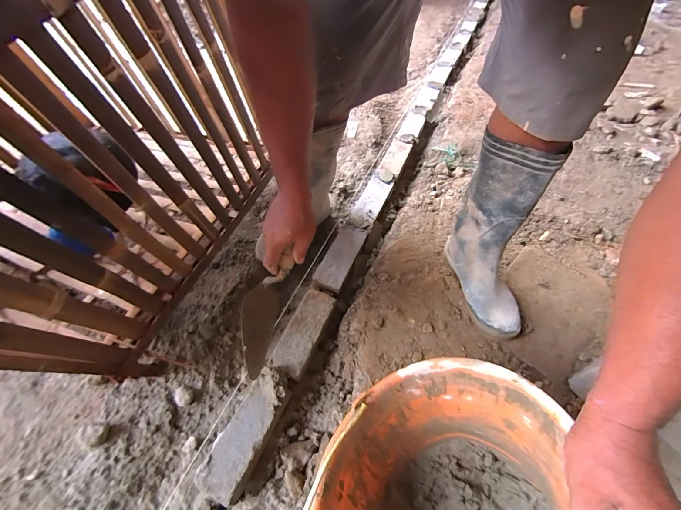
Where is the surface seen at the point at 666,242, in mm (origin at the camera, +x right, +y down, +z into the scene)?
(249, -10, 221)

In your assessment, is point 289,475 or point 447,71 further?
point 447,71

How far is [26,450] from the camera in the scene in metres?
0.553

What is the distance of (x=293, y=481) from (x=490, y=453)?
1.070 ft

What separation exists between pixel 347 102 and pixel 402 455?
64.5 centimetres

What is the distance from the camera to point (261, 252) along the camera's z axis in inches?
30.22

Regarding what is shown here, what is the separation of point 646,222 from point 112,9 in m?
0.613

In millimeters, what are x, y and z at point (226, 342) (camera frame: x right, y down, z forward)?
(-277, 211, 703)

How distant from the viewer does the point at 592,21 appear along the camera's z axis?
0.309 m

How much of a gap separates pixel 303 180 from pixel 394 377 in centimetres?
31.6

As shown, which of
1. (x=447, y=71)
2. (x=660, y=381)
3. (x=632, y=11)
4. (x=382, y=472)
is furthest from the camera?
(x=447, y=71)

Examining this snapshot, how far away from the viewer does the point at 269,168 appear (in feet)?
2.662

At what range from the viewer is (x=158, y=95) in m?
0.457

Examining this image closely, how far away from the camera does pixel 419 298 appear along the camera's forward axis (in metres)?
0.673

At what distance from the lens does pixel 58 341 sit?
1.384 feet

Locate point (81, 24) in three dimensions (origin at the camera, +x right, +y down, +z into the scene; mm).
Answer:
(-302, -269, 339)

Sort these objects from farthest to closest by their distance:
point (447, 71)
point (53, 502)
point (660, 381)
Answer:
point (447, 71) → point (53, 502) → point (660, 381)

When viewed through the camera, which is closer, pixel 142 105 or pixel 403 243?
pixel 142 105

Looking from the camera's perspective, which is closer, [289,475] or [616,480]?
[616,480]

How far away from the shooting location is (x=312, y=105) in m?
0.405

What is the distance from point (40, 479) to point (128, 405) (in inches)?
6.15

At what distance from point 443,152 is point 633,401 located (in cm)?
92.1

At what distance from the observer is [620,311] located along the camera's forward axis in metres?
0.253
